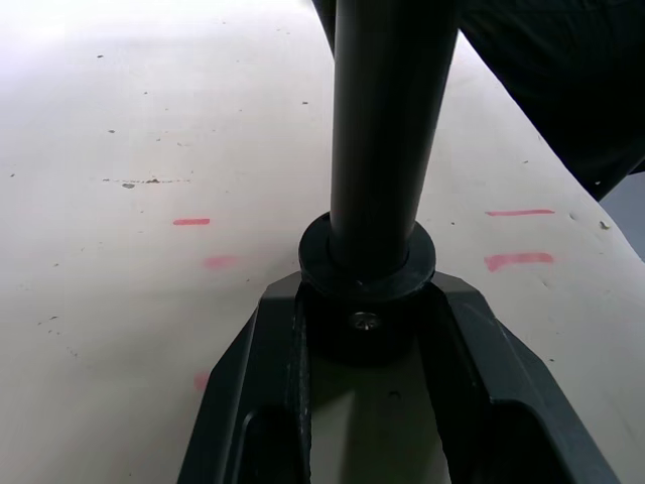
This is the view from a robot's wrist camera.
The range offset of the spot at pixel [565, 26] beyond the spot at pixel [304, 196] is 45.9 centimeters.
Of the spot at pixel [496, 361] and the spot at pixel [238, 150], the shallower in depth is the spot at pixel [496, 361].
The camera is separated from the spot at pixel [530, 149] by 15.8 centimeters.
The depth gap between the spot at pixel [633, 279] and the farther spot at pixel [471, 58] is 10.7 centimeters.
